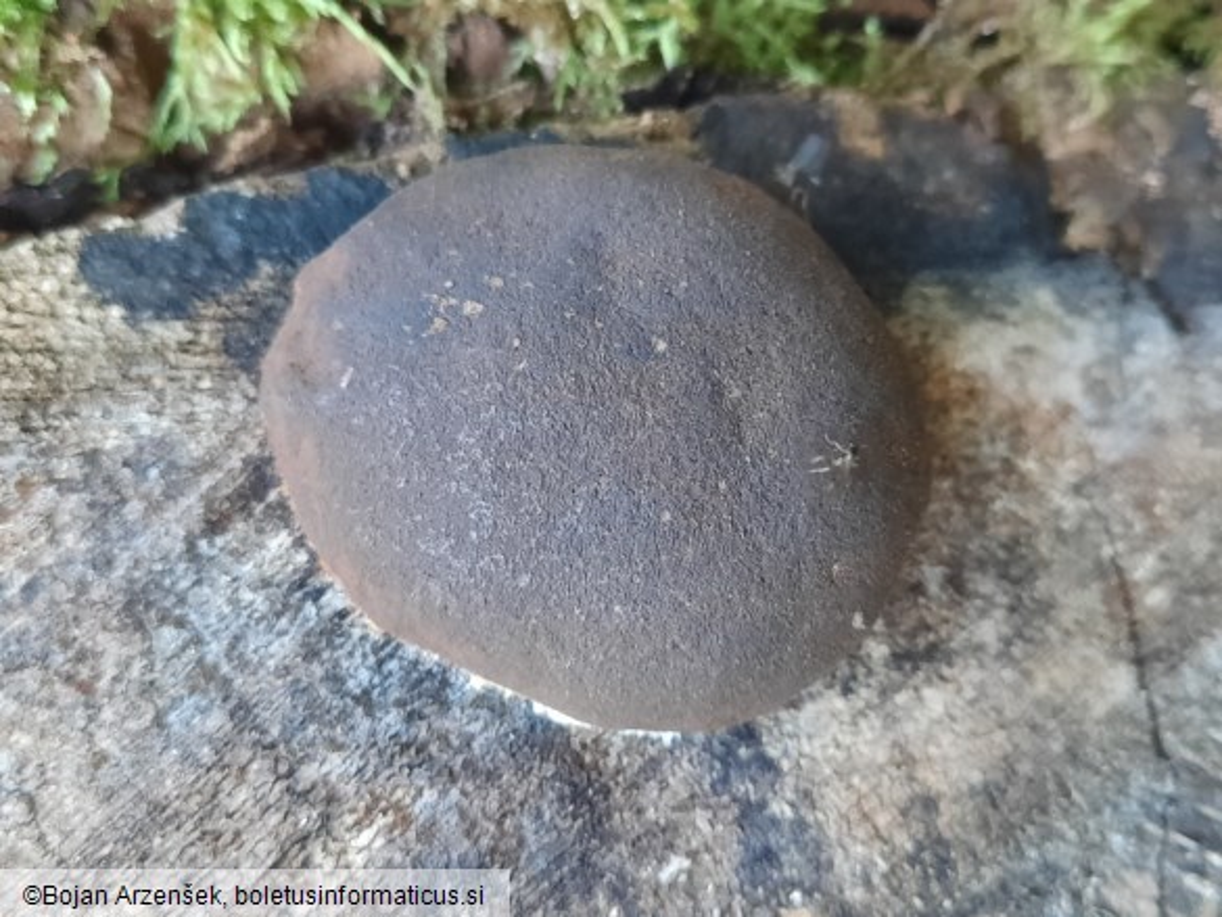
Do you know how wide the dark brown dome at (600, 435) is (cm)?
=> 5.0
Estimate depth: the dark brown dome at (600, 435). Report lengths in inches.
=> 5.1
